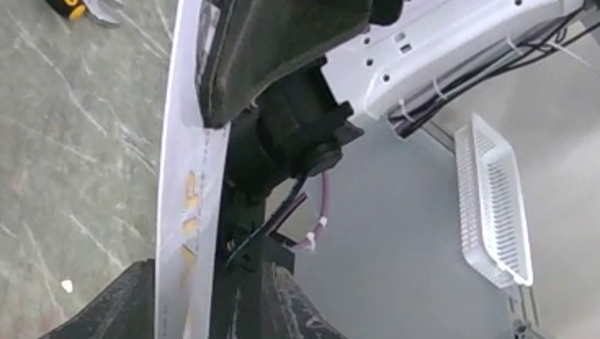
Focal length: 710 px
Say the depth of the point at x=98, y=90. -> Depth: 0.612m.
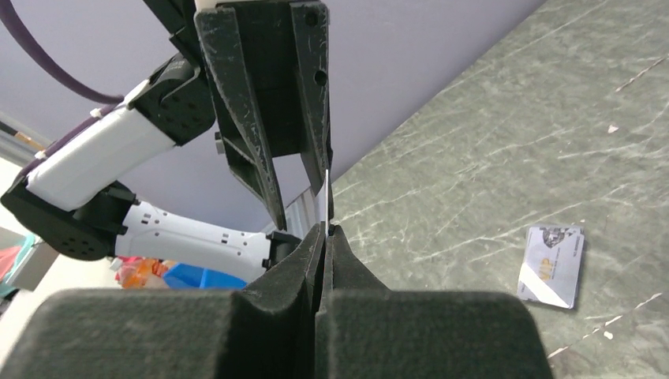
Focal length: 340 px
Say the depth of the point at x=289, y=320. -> Depth: 0.046m.
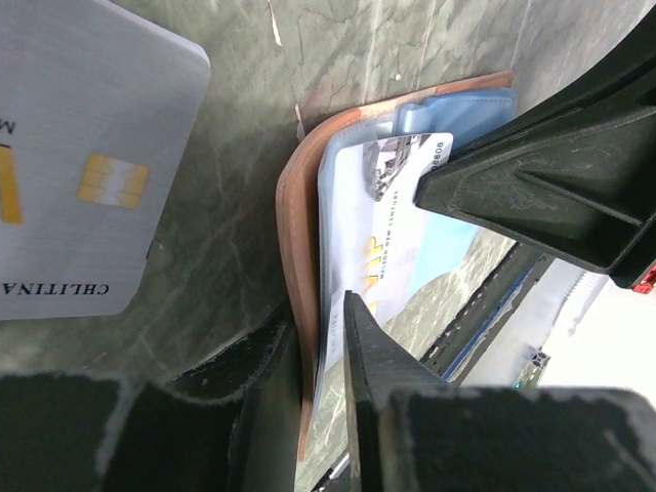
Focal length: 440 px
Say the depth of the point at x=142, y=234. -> Depth: 0.089m.
